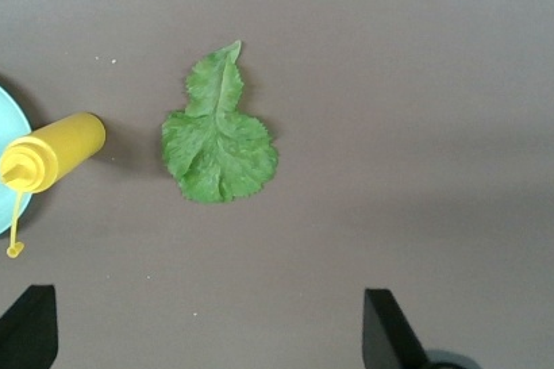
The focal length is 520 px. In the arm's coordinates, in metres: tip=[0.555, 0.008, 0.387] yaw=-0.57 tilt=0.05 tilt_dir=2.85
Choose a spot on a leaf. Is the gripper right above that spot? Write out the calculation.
Leaf: pixel (220, 154)
Spot straight below the gripper: (253, 121)
Offset right in the picture ≈ -0.034 m
Offset up in the picture ≈ -0.036 m
Picture right, in the arm's axes = (cos(yaw), sin(yaw)) = (cos(-0.57), sin(-0.57)) = (0.842, -0.540)
Picture up, in the arm's axes = (-sin(yaw), cos(yaw)) = (0.540, 0.842)
Move = offset right × picture right + offset up × picture up = -0.034 × (0.842, -0.540) + (-0.036) × (0.540, 0.842) = (-0.048, -0.012) m
Target = tip + move = (0.555, 0.008) + (-0.048, -0.012) = (0.507, -0.004) m
Length of the move = √((-0.048)² + (-0.012)²) = 0.049 m
Lined up (within 0.02 m)? 0.049 ≥ 0.02, so no
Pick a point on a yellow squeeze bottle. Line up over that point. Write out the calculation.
Yellow squeeze bottle: pixel (46, 154)
Spot straight below the gripper: (253, 121)
Offset right in the picture ≈ -0.160 m
Offset up in the picture ≈ -0.006 m
Picture right, in the arm's axes = (cos(yaw), sin(yaw)) = (cos(-0.57), sin(-0.57)) = (0.842, -0.540)
Picture up, in the arm's axes = (-sin(yaw), cos(yaw)) = (0.540, 0.842)
Move = offset right × picture right + offset up × picture up = -0.160 × (0.842, -0.540) + (-0.006) × (0.540, 0.842) = (-0.138, 0.081) m
Target = tip + move = (0.555, 0.008) + (-0.138, 0.081) = (0.417, 0.089) m
Length of the move = √((-0.138)² + 0.081²) = 0.160 m
Lined up already (within 0.02 m)? 0.160 ≥ 0.02, so no
